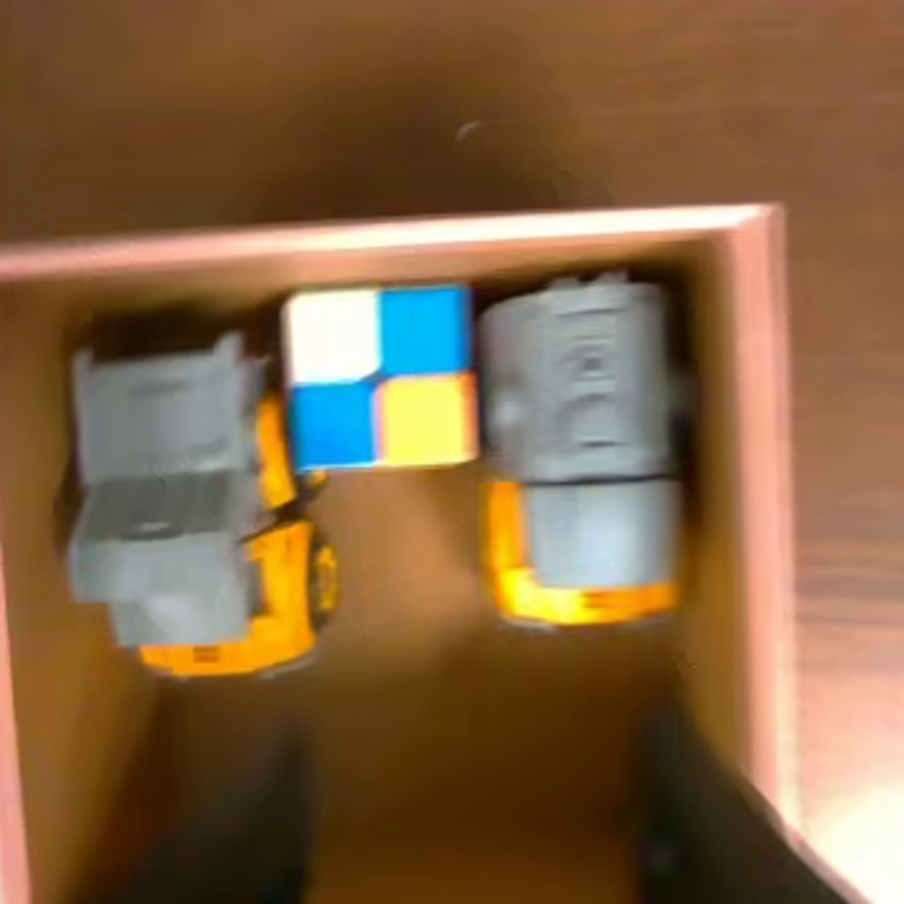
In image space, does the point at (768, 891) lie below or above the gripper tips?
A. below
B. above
A.
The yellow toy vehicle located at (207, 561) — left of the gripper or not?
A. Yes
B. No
A.
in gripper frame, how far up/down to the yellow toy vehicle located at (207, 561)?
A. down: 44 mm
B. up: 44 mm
A.
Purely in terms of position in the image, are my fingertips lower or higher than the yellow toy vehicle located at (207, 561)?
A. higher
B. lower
B.
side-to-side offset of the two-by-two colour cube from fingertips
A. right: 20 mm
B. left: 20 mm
B.
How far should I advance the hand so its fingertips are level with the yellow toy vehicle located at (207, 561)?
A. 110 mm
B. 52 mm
A.
